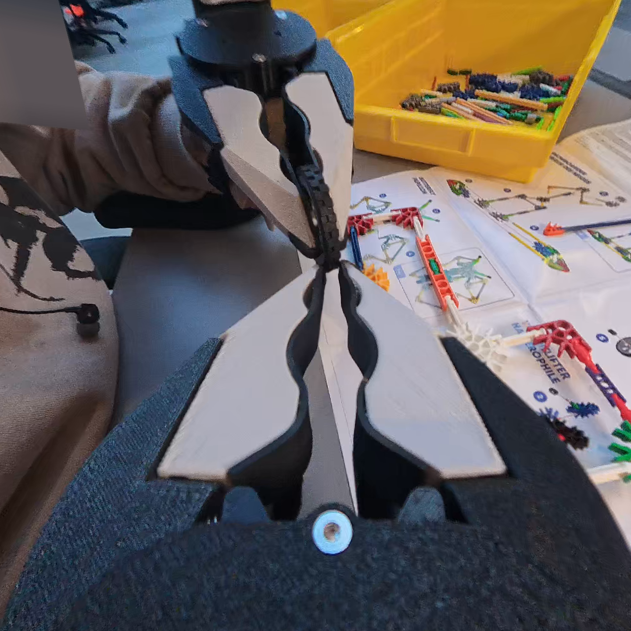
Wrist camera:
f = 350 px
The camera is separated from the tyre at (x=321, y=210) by 13.4 cm.
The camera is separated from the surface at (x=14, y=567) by 16.6 cm.
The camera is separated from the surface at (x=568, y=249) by 25.1 cm.
